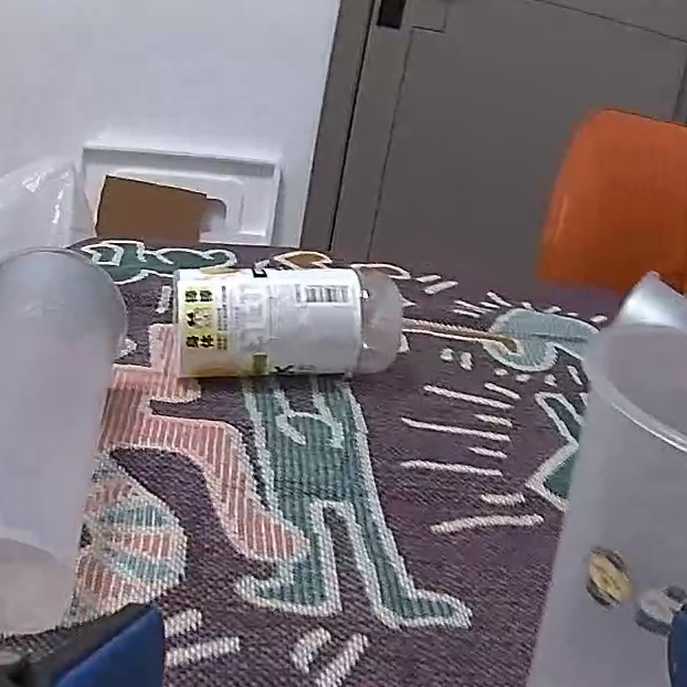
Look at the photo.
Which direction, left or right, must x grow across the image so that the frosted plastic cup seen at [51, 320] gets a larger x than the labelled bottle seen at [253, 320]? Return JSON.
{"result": "left"}
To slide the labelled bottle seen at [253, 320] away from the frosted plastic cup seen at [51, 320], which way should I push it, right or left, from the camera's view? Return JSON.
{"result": "right"}
